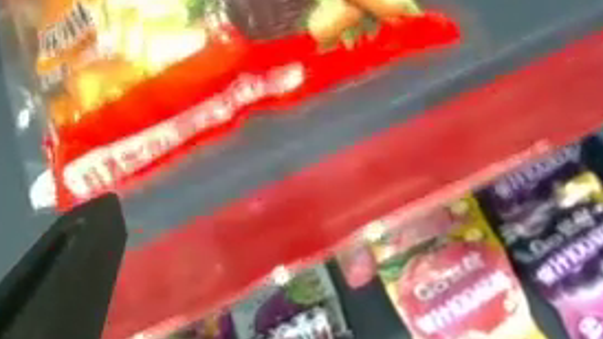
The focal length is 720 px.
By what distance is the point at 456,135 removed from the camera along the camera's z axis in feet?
0.94

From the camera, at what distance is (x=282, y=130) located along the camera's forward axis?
0.968 ft

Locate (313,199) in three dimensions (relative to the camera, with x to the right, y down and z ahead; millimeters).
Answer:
(6, 13, 287)

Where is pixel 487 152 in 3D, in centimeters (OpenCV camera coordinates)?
(7.6, -0.6, 29.3)

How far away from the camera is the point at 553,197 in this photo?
693 mm

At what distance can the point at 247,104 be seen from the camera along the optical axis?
0.30 meters

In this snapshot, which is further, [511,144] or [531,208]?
[531,208]

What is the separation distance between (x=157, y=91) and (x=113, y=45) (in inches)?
0.93

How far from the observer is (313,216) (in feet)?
0.95

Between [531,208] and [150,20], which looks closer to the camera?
[150,20]

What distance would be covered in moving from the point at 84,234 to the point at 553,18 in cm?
23.7

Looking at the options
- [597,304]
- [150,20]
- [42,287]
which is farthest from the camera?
[597,304]

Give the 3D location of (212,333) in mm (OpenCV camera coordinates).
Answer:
(-86, 164, 713)

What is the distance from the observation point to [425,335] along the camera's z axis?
0.64 metres

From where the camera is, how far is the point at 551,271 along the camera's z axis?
25.63 inches

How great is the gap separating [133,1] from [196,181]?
0.07 meters

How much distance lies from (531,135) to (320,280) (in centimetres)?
44.2

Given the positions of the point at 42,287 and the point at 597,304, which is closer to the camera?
the point at 42,287

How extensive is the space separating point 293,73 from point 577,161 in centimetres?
49.6

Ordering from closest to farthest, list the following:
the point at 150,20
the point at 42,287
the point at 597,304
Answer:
the point at 42,287
the point at 150,20
the point at 597,304

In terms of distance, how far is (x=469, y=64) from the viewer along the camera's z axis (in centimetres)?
29.2

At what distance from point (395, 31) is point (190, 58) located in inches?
3.19

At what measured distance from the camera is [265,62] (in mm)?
291
